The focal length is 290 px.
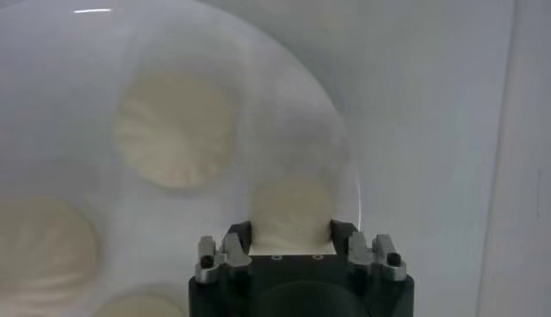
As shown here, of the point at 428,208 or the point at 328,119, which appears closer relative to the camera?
the point at 328,119

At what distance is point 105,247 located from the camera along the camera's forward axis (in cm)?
19.7

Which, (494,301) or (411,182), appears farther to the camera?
(494,301)

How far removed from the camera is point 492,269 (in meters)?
0.322

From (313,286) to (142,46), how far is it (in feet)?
0.587

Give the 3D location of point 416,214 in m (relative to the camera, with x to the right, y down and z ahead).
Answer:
(0.139, 0.053, 0.287)

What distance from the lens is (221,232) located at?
0.727 ft

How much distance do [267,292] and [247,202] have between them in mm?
99

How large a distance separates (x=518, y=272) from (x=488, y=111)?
7.23 inches

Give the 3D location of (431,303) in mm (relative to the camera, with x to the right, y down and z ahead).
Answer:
(164, 151, 302)

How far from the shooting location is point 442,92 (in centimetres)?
28.9

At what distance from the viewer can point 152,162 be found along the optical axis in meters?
0.202

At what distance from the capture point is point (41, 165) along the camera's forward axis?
182mm

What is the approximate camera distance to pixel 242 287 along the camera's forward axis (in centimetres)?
14.0

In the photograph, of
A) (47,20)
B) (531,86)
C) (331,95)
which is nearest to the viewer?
(47,20)

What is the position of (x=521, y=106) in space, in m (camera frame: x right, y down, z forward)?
(0.273, -0.062, 0.318)

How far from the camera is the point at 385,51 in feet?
0.871

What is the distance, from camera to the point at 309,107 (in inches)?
8.59

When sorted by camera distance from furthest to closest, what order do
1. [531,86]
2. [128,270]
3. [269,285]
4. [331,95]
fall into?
[531,86] > [331,95] > [128,270] > [269,285]

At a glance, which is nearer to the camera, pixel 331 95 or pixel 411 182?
pixel 331 95

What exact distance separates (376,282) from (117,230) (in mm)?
172

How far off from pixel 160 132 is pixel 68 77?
0.063 metres

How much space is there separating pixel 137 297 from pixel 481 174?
0.355 meters
